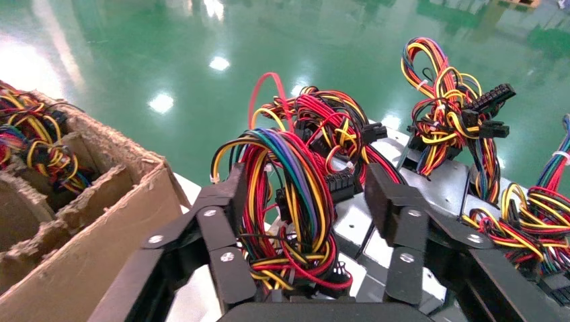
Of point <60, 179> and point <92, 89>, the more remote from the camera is point <92, 89>.
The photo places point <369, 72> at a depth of 7.9 feet.
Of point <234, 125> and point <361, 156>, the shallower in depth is point <361, 156>.
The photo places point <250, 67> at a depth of 7.5 feet.
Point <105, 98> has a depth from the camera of 6.1 feet.
